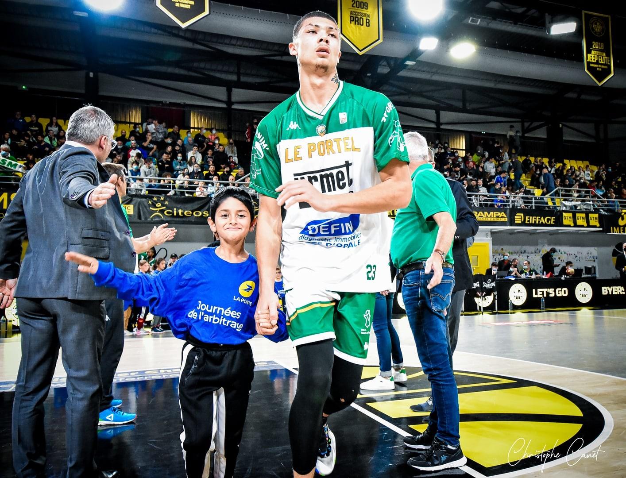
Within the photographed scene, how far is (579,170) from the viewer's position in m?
21.4

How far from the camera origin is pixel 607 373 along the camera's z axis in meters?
4.41

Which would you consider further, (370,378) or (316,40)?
(370,378)

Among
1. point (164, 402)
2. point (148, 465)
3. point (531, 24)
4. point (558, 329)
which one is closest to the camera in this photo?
point (148, 465)

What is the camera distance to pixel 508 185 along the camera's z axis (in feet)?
64.0

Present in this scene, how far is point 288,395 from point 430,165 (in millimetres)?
2264

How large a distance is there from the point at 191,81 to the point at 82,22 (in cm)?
434

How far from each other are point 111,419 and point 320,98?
2607 mm

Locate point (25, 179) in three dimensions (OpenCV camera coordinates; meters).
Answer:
(-1.51, -0.31, 2.33)

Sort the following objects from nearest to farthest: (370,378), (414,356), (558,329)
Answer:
(370,378) < (414,356) < (558,329)

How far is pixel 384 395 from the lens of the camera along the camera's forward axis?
12.4 ft

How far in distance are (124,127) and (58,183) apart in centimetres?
1793

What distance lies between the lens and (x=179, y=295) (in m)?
2.12

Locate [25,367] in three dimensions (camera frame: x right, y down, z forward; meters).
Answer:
(-1.36, 0.61, 2.10)

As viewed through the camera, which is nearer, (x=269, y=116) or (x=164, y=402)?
(x=269, y=116)

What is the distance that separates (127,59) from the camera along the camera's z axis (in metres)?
16.7

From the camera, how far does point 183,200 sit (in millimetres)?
12891

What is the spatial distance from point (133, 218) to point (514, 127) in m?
20.8

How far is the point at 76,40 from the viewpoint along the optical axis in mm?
15422

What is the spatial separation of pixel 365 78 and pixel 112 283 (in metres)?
17.6

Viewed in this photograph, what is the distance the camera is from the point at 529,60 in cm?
1784

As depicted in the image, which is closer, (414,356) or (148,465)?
(148,465)

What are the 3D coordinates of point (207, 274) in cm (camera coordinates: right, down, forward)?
(-51, 17, 215)
